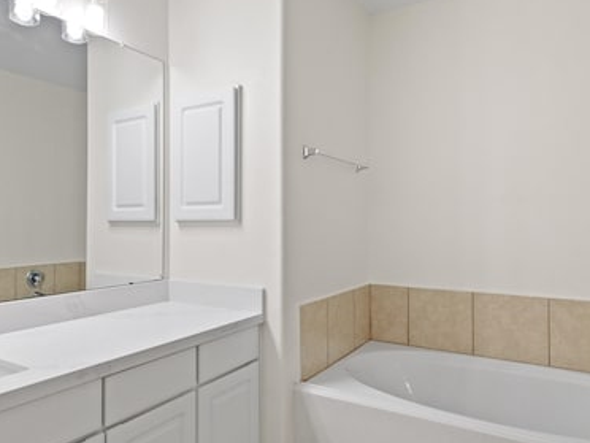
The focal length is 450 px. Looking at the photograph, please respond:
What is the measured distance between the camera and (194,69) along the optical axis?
2.08 meters

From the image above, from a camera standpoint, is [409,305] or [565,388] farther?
[409,305]

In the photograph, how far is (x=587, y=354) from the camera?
213 centimetres

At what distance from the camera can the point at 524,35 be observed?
2.29 metres

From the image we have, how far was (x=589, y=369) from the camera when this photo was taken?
2.13 m

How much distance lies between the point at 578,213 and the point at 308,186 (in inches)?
50.3

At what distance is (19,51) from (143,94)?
0.54 metres

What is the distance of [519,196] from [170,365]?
6.06 feet

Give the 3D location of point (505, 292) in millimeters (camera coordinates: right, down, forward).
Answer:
(1063, 364, 2321)

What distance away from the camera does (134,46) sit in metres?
2.01

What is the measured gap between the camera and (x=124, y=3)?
1955 millimetres

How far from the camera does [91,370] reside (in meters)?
1.17

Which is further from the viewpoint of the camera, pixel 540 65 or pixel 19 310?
pixel 540 65

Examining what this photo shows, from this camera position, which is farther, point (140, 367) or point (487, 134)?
point (487, 134)

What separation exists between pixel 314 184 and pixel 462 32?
1.20m

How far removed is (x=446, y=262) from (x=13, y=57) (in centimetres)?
221

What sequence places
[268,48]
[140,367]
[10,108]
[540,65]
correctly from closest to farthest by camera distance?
[140,367] < [10,108] < [268,48] < [540,65]

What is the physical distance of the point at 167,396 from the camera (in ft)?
4.66

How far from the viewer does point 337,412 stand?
1.82 m

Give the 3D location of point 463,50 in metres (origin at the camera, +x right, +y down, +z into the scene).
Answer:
(0.89, -0.91, 2.43)

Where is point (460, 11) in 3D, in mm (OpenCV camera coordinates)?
(876, -1110, 2440)

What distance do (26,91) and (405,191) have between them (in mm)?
1911

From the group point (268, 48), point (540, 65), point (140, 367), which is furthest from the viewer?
point (540, 65)
